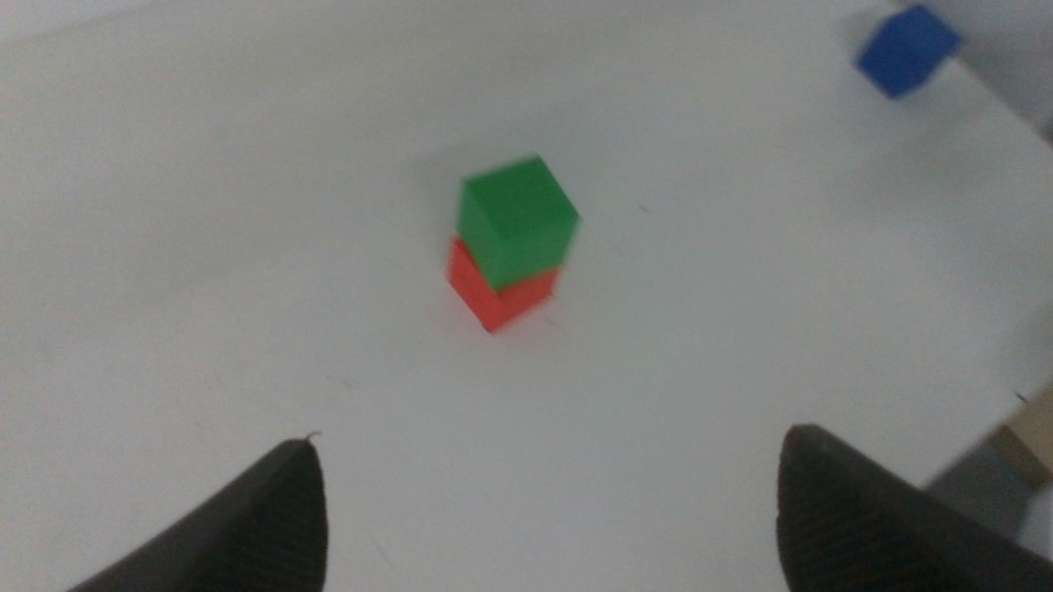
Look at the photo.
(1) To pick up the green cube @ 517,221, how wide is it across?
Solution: Around 6.8 centimeters
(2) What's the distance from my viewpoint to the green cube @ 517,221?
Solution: Around 40.1 centimeters
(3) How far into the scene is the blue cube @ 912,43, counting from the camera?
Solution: Around 59.7 centimeters
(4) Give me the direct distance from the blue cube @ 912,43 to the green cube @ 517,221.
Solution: Around 40.3 centimeters
